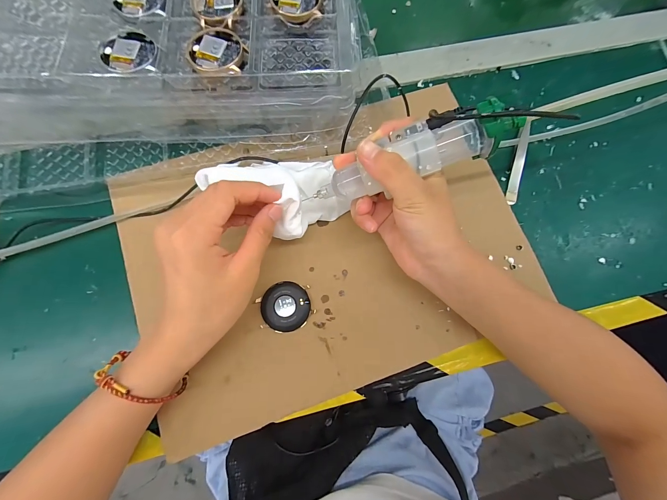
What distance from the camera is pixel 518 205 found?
292 mm

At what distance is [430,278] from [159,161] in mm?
280

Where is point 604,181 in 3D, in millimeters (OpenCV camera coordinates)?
(291, -74, 301)

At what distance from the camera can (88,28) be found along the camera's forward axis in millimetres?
234

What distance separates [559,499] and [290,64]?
1273 millimetres

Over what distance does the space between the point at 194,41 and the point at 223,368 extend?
0.273 m

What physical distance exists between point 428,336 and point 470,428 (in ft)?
0.967

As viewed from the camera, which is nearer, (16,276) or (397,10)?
(16,276)

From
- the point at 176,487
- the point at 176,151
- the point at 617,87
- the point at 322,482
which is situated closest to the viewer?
the point at 617,87

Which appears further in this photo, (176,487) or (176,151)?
(176,487)

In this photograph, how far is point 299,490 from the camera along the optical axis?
318 mm

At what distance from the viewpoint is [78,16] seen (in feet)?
0.775

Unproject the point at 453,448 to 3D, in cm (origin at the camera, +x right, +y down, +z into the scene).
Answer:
(16.9, 27.8, 39.3)

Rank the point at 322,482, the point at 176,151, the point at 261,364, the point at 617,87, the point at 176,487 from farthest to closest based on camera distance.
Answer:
1. the point at 176,487
2. the point at 322,482
3. the point at 176,151
4. the point at 261,364
5. the point at 617,87

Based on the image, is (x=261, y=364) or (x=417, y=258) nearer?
(x=417, y=258)

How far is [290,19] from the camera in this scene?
0.803 ft

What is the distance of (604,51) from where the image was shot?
1.099 ft

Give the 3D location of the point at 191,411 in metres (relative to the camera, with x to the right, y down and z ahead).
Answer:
(-0.117, 0.133, 0.231)

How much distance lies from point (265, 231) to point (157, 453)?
207mm

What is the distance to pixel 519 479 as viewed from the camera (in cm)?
93.9

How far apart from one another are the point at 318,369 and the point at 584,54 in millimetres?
468

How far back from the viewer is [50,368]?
24.3 cm

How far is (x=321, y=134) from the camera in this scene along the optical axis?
28.9 cm
